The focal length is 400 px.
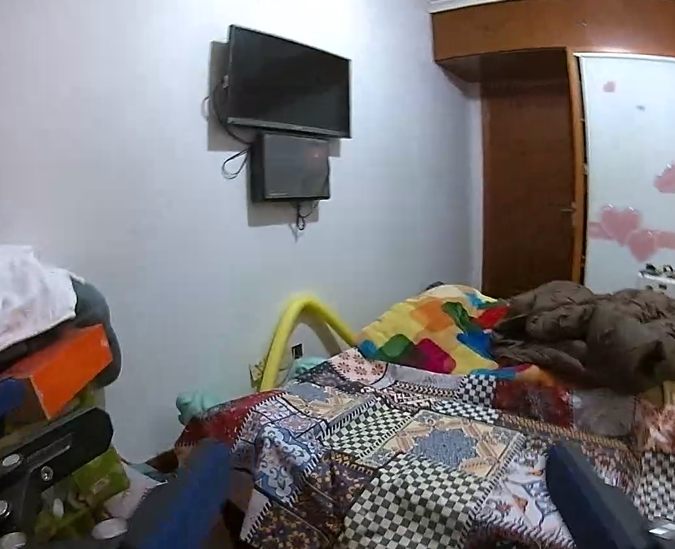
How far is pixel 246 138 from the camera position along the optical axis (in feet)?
5.03

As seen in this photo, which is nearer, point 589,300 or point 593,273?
point 589,300

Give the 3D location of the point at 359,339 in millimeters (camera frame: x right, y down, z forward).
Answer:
(70, 206, 1249)

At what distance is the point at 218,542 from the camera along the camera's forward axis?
3.135 feet

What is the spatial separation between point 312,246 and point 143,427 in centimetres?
108.6

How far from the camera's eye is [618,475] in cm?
49.3

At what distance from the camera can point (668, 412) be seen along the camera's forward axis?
0.56 m

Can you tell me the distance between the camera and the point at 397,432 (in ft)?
2.45

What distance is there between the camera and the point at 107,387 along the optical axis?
116.3 cm

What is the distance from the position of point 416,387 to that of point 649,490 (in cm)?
66.2

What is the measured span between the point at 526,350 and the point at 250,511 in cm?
75.0

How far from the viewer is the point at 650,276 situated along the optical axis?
1.61 meters

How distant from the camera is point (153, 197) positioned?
1272mm

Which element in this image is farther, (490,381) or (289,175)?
(289,175)

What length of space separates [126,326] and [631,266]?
2569mm

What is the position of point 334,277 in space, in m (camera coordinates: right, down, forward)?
(-0.015, 0.016, 1.999)

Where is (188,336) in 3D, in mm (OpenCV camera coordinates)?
(-563, 216, 1413)

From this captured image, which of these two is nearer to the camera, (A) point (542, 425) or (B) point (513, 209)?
(A) point (542, 425)

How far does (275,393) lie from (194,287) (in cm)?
72.6

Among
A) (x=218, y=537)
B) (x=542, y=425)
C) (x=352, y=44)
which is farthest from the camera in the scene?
(x=352, y=44)

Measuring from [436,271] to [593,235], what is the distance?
1.14m

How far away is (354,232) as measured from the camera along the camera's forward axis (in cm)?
208.3

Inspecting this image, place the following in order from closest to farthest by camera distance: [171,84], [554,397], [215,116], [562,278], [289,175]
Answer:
[554,397], [171,84], [215,116], [289,175], [562,278]
